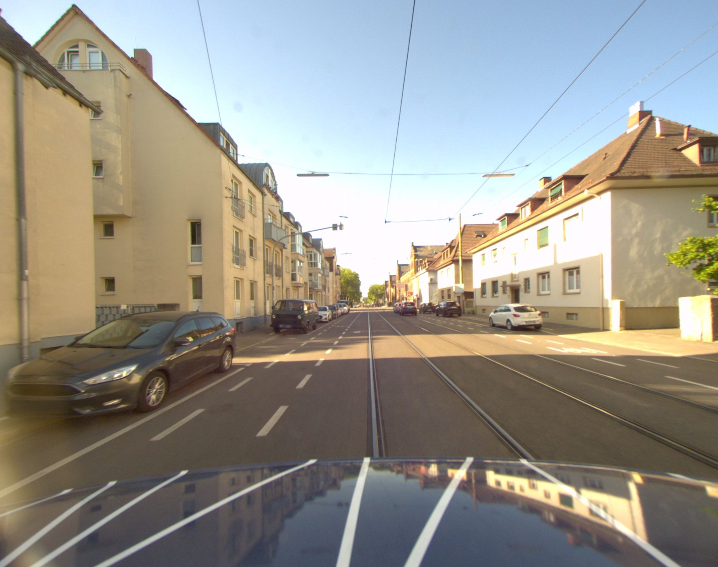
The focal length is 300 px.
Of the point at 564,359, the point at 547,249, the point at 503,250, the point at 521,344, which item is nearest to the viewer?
the point at 564,359

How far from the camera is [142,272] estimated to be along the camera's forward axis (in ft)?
49.3

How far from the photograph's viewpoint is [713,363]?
7956 millimetres

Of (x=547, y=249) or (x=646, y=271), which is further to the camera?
(x=547, y=249)

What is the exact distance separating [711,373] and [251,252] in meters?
20.1

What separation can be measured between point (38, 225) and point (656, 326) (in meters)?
22.4

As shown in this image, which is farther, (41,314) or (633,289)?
(633,289)

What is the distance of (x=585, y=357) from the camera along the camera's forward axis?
8984 mm

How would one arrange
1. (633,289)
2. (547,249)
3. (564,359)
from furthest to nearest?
1. (547,249)
2. (633,289)
3. (564,359)

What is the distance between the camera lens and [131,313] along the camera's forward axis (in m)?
10.2

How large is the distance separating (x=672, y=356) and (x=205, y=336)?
1325cm

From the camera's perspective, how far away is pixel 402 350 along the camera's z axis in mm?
10686

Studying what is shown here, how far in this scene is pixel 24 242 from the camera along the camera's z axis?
21.2 ft

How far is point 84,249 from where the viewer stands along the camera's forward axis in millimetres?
8479

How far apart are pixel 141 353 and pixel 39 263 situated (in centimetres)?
471

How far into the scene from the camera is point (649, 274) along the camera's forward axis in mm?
13751

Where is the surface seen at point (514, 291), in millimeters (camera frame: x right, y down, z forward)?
(12242, 646, 23652)

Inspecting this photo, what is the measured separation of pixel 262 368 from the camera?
8.22 meters

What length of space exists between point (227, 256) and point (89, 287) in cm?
706

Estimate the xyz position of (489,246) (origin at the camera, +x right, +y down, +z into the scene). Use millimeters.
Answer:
(12007, -3364, 27985)

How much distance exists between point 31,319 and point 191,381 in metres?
3.51

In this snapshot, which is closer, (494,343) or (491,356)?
(491,356)

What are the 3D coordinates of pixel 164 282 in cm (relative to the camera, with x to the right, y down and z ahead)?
(-936, 0, 1495)
